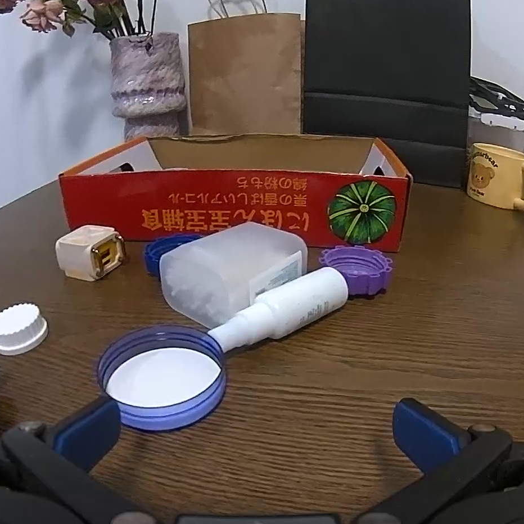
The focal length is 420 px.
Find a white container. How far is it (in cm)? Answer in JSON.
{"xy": [211, 278], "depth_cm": 25.2}
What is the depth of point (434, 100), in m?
0.533
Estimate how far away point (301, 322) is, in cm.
25.2
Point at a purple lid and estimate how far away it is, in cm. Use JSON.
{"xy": [364, 267], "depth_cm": 29.1}
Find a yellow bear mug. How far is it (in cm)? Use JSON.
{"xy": [505, 179], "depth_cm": 48.5}
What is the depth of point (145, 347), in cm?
23.7
